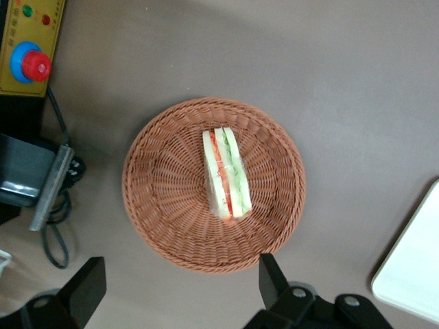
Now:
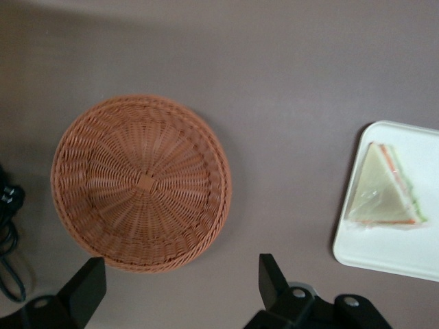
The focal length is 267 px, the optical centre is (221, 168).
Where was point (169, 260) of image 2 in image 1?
[221, 264]
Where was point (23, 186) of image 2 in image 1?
[86, 160]
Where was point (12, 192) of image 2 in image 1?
[77, 165]
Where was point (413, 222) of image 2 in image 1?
out of view
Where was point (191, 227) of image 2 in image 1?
[246, 235]
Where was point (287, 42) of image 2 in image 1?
[389, 76]
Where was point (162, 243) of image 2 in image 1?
[214, 244]
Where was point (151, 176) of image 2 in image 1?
hidden
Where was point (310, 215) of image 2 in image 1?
[359, 246]
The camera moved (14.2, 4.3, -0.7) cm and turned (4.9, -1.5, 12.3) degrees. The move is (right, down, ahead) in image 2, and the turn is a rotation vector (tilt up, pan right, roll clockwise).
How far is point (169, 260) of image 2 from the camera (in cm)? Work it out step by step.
Same point in image 1: (221, 264)
Lens distortion: small
Without the rotation = (221, 264) rotated by (-4.9, 1.5, -12.3) degrees = (252, 288)
Shift in x = 252 - 169 = 83 px
Pixels from centre = 252 - 221 = 31 px
Depth = (focal length · move right - pixels from centre · move ahead) / shift = (267 · 14.2 - 31 · (-0.7)) / 83 = (3791.4 - (-21.7)) / 83 = 3813.1 / 83 = 45.9 cm
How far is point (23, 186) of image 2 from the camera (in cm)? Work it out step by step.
Same point in image 1: (86, 160)
Lens distortion: small
Without the rotation = (86, 160) rotated by (-4.9, 1.5, -12.3) degrees = (98, 211)
Shift in x = 98 - 23 = 75 px
Pixels from centre = 98 - 221 = -123 px
Depth = (focal length · move right - pixels from centre · move ahead) / shift = (267 · 14.2 - (-123) · (-0.7)) / 75 = (3791.4 - 86.1) / 75 = 3705.3 / 75 = 49.4 cm
